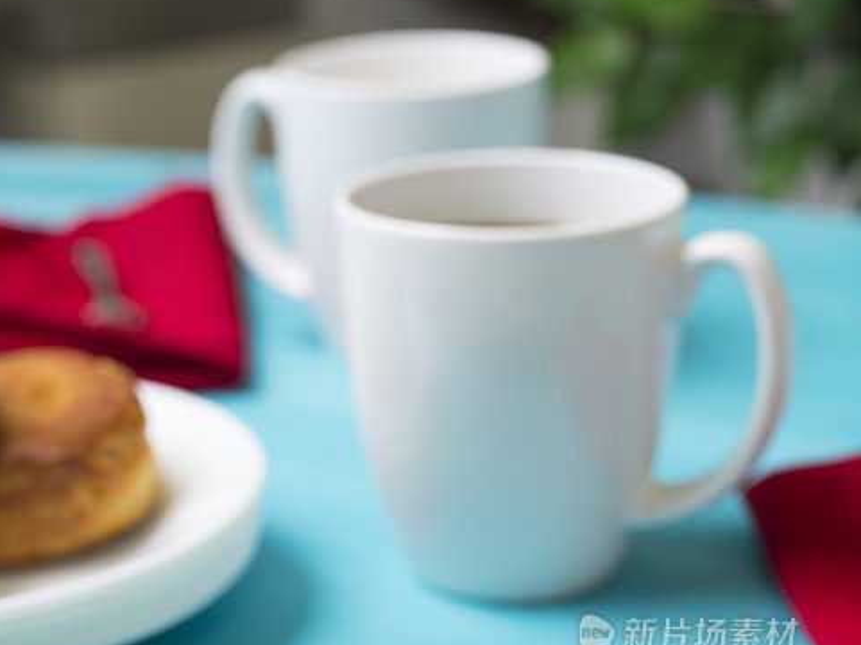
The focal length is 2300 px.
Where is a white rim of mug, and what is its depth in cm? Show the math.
Position in the image: (507, 160)
Endpoints: (335, 199), (686, 192)
Size in the image = sqrt((686 - 335)**2 + (199 - 192)**2) = 351 px
Real size ~ 9.1 cm
Depth = focal length * real size / size in the image = 2300 * 9.1 / 351 = 59.6 cm
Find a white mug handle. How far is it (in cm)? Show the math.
Position in the image: (765, 373)
Endpoints: (700, 506), (758, 240)
Size in the image = sqrt((758 - 700)**2 + (506 - 240)**2) = 272 px
Real size ~ 6.9 cm
Depth = focal length * real size / size in the image = 2300 * 6.9 / 272 = 58.3 cm
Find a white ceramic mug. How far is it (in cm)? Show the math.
Position in the image: (534, 357)
Endpoints: (530, 149), (537, 597)
Size in the image = sqrt((537 - 530)**2 + (597 - 149)**2) = 448 px
Real size ~ 11.4 cm
Depth = focal length * real size / size in the image = 2300 * 11.4 / 448 = 58.5 cm
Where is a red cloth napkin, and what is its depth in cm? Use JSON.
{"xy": [108, 291], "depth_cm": 78.8}
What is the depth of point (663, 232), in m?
0.575
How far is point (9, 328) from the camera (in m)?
0.758
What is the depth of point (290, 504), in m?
0.679
